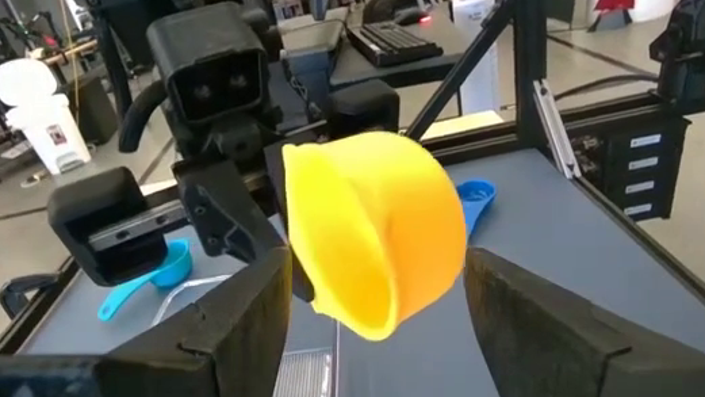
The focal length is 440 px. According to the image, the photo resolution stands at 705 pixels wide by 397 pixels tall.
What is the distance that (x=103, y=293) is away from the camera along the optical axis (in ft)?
1.924

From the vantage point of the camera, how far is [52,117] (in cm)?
376.2

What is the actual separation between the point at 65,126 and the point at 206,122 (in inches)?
174.75

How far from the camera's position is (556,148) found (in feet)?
2.080

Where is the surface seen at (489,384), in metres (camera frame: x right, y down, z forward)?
(0.113, 0.154, 0.369)

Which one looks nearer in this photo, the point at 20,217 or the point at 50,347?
the point at 50,347

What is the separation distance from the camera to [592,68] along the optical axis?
339.4 cm

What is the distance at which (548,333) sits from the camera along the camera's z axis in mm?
72

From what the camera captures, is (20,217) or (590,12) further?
(590,12)

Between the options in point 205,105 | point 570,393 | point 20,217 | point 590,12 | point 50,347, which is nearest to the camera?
point 570,393

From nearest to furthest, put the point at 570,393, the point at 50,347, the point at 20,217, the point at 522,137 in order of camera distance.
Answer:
the point at 570,393, the point at 50,347, the point at 522,137, the point at 20,217

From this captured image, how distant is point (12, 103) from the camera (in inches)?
144.86

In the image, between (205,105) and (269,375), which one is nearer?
(269,375)

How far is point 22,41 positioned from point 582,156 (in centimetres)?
541.4

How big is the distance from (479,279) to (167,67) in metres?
0.173

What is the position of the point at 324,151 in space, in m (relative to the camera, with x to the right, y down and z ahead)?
(-0.010, -0.016, 0.148)

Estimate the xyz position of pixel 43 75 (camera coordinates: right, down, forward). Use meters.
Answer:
(-2.731, -1.089, 3.745)

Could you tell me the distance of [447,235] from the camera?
143 millimetres

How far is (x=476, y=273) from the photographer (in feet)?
0.324

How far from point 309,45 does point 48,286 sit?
30.98 inches

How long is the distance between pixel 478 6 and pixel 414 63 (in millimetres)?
441

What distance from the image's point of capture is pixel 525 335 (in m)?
0.079

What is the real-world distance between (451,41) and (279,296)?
46.30 inches
